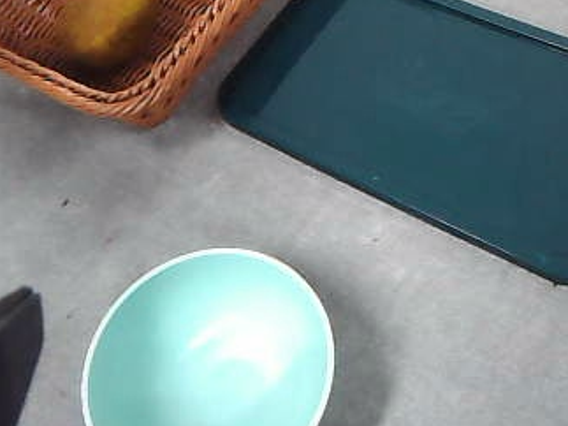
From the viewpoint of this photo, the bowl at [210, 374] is 17in away.
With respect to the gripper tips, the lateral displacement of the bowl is 3in to the left.
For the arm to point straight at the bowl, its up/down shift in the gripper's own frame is 8in down.
